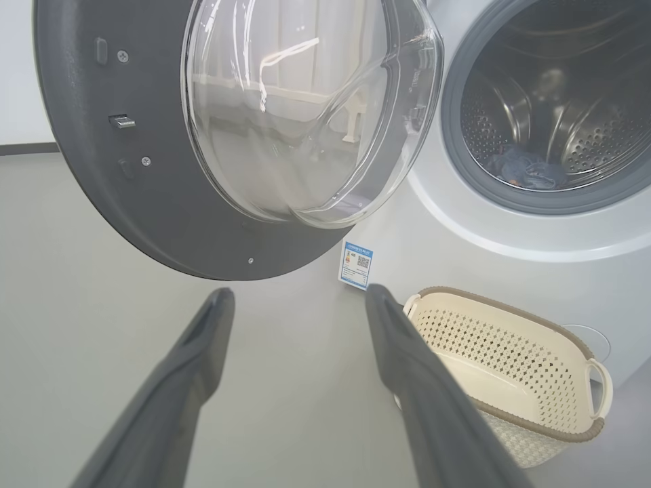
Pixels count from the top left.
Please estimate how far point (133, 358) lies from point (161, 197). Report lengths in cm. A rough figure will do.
That's roughly 48cm.
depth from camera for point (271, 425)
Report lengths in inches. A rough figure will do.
20in, roughly.
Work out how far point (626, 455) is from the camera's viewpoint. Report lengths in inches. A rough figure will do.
Its depth is about 20in.
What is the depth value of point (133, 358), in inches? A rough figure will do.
The camera is 23in from point (133, 358).
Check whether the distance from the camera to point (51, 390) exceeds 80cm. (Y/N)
N
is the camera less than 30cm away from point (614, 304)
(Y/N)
N
